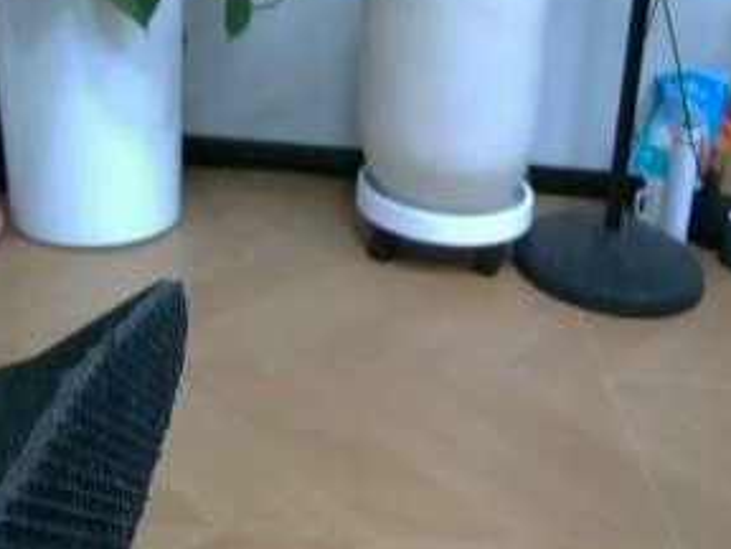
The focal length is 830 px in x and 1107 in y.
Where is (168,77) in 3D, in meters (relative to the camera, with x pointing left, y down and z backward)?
(0.399, -0.304, -1.755)

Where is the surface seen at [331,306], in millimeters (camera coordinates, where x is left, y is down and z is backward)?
(59, 46, -1584)

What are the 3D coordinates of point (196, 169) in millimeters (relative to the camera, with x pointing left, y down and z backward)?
(423, -201, -2166)

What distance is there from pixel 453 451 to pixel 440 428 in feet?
0.18

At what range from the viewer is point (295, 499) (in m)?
1.11

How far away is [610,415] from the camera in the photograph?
1.31 metres

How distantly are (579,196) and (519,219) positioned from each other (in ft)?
1.72

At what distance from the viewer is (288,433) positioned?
1.24 meters

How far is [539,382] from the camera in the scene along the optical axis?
1395 mm

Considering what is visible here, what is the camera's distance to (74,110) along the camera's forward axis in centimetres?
164.9

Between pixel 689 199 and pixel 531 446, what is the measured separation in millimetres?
921

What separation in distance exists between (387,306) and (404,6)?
1.436 feet

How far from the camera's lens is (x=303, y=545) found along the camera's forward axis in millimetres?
1041

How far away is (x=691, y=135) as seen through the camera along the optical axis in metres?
1.87

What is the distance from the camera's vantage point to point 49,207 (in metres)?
1.71

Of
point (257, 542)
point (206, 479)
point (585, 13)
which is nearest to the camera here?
point (257, 542)

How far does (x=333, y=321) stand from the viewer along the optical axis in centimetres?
153.3

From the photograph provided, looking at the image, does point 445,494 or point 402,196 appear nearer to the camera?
point 445,494

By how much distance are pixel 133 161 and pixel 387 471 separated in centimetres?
83.2

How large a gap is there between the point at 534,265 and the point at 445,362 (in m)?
0.37

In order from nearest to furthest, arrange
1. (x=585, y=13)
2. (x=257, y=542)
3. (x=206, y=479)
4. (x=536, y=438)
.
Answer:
(x=257, y=542), (x=206, y=479), (x=536, y=438), (x=585, y=13)

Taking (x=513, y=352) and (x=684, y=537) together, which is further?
(x=513, y=352)

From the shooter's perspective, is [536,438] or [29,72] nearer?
[536,438]
